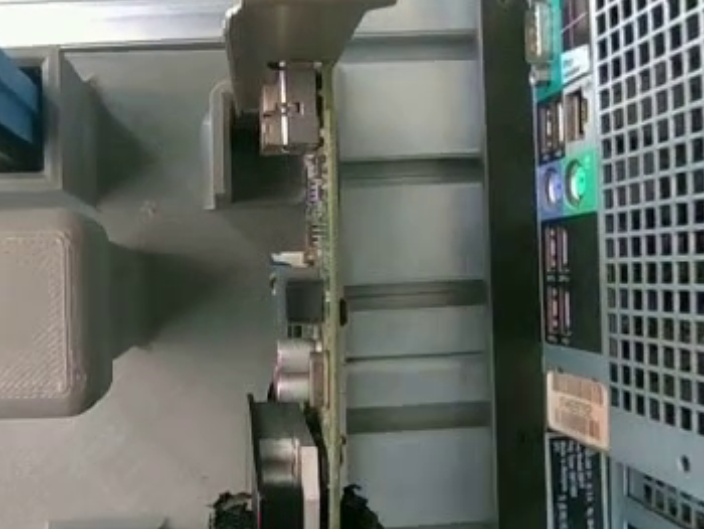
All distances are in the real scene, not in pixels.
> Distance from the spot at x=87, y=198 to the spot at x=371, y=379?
4.2 inches.
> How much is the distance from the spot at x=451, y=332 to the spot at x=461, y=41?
3.7 inches.
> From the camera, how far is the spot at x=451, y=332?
10.3 inches.
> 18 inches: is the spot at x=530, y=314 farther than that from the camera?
No.
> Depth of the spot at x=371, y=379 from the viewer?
10.2 inches.
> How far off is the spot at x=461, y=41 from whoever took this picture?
10.4 inches.
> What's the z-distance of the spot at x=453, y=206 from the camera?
10.3 inches.
